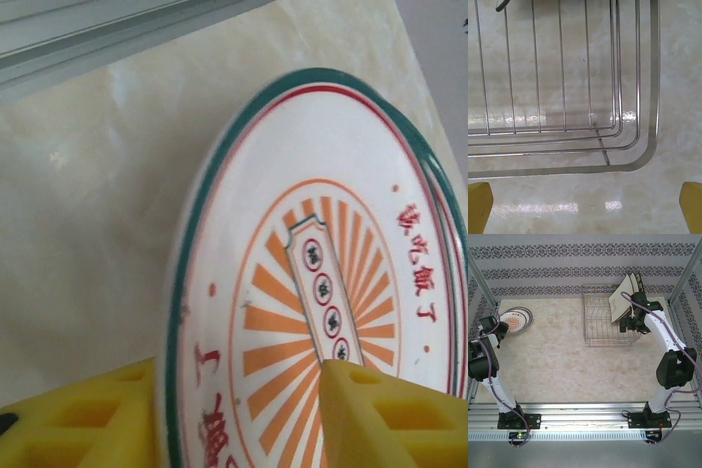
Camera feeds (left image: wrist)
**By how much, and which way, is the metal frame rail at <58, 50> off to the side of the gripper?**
From here, 6.4 cm to the left.

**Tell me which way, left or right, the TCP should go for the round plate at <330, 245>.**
Confirmed: right.

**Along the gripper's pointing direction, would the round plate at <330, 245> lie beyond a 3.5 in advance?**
No

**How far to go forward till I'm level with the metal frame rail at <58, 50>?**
Roughly 7.3 cm ahead of the tips.

